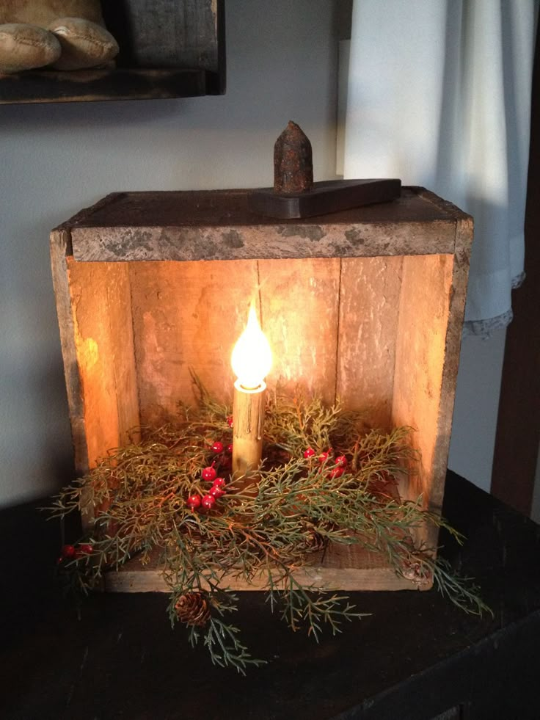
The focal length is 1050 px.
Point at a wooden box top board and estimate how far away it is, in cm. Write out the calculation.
Pixel: (258, 232)
Opposite edges: (61, 226), (469, 232)
Size in pixels = sqrt((469 - 61)**2 + (232 - 226)**2) = 408 px
True size ~ 32.7 cm
Distance = focal length * true size / size in pixels = 1050 * 32.7 / 408 = 84.2 cm
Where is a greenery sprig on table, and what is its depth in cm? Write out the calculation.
Pixel: (254, 519)
Opposite edges: (55, 513), (442, 519)
Size in pixels = sqrt((442 - 55)**2 + (519 - 513)**2) = 387 px
True size ~ 34.7 cm
Distance = focal length * true size / size in pixels = 1050 * 34.7 / 387 = 94.1 cm
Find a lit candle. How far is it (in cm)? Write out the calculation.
Pixel: (249, 395)
Opposite edges: (244, 474), (253, 304)
Size in pixels = sqrt((253 - 244)**2 + (474 - 304)**2) = 170 px
True size ~ 15.7 cm
Distance = focal length * true size / size in pixels = 1050 * 15.7 / 170 = 97.0 cm
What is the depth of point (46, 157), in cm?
101.9
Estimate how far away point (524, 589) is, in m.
0.948
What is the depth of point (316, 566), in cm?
94.0
